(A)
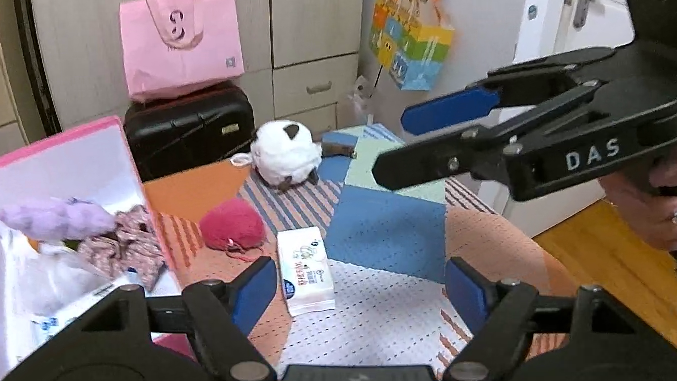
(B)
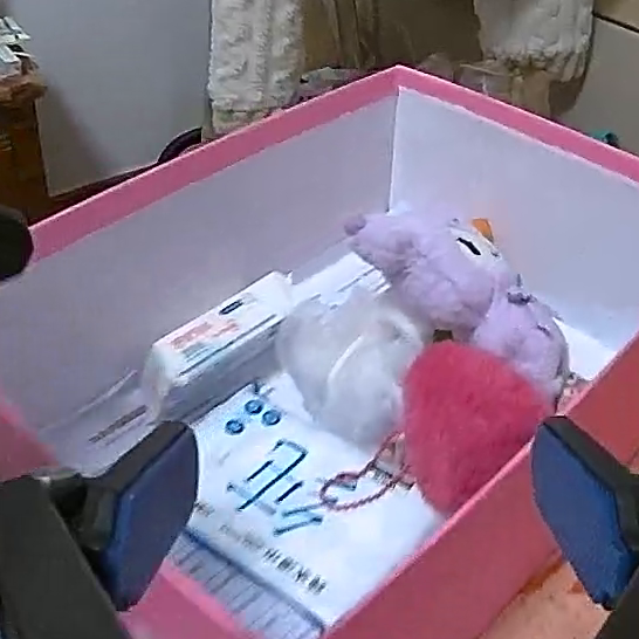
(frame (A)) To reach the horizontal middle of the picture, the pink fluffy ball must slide right.
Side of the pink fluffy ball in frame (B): right.
